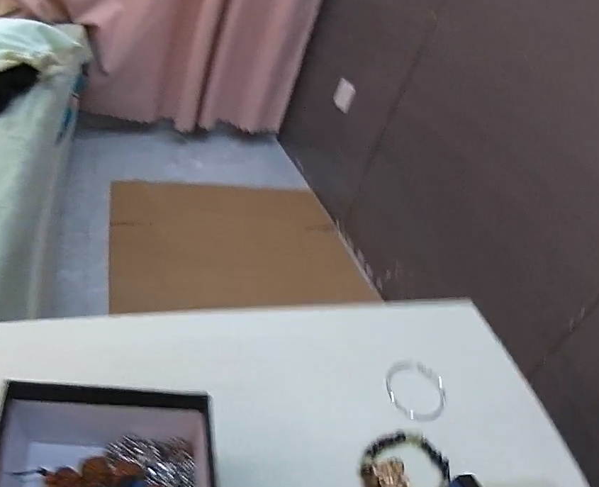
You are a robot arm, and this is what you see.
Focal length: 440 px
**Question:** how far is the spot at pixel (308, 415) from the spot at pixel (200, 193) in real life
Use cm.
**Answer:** 113.8

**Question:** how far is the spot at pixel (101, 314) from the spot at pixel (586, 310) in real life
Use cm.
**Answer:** 92.4

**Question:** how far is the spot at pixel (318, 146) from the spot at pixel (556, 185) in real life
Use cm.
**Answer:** 92.4

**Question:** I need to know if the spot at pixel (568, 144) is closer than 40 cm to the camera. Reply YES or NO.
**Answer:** NO.

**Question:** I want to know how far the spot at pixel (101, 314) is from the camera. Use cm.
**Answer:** 84.0

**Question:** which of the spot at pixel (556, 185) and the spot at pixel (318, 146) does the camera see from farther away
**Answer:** spot at pixel (318, 146)

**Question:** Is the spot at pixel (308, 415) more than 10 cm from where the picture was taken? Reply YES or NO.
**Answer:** YES.

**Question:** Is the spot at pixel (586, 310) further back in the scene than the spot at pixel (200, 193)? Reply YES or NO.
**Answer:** NO.

